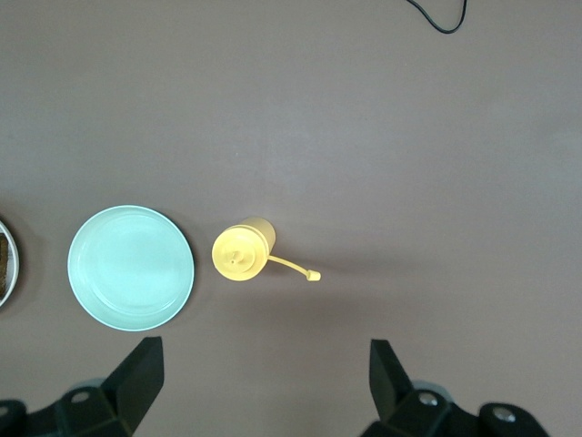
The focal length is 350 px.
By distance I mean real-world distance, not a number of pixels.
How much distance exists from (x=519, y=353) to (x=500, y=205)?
246mm

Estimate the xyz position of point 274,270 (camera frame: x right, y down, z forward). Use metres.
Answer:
(-0.030, 0.081, 0.565)

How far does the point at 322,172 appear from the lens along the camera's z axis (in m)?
0.55

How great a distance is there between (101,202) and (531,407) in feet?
2.55

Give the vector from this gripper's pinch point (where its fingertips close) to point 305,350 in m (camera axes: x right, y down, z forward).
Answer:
(0.030, 0.154, 0.411)

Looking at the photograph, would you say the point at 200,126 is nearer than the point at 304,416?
Yes

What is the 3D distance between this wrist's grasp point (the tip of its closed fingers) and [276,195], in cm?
40.4

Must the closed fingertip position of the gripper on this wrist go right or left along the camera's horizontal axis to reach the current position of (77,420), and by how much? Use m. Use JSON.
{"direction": "left", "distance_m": 0.048}

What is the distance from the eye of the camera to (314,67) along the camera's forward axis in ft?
1.77

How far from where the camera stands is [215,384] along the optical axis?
0.58 meters

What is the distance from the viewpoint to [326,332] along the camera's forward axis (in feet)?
1.87

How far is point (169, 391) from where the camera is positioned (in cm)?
58.4

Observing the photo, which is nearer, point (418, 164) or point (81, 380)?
point (418, 164)

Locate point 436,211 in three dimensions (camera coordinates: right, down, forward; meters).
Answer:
(0.225, -0.013, 0.553)

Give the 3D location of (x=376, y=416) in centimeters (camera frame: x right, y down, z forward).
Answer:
(14.0, 32.7, 58.2)

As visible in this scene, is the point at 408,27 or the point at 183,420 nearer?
the point at 408,27

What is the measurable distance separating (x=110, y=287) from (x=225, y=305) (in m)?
0.19

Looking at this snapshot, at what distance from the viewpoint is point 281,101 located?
544mm

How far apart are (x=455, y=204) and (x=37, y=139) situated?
66.9 cm

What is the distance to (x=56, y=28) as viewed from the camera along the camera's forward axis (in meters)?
0.54

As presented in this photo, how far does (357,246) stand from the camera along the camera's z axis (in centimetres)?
55.9

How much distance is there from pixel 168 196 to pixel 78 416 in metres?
0.49

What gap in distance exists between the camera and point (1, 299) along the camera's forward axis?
557mm

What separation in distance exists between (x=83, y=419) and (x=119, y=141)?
1.759 ft

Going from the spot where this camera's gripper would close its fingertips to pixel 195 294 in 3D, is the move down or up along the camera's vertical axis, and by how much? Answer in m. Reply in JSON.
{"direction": "down", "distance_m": 0.061}
